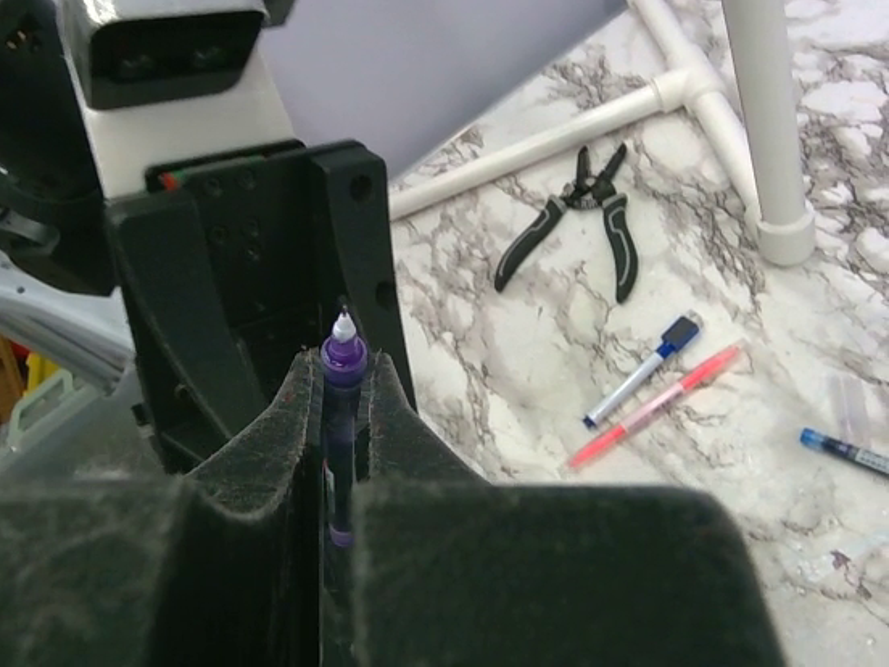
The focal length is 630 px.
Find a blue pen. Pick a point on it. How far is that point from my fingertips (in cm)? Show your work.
Where the fingertips would meet: pixel (353, 368), depth: about 14.9 cm
Blue pen: pixel (683, 329), depth: about 44.2 cm
Forward = object depth - fingertip depth = 44.2 - 14.9 = 29.3 cm
Right of the fingertips: about 22.1 cm
Down from the fingertips: about 1.2 cm
Total distance = sqrt(forward^2 + right^2 + down^2) = sqrt(29.3^2 + 22.1^2 + 1.2^2) = 36.7 cm
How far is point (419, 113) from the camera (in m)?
0.73
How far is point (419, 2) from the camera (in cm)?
65.4
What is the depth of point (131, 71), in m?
0.15
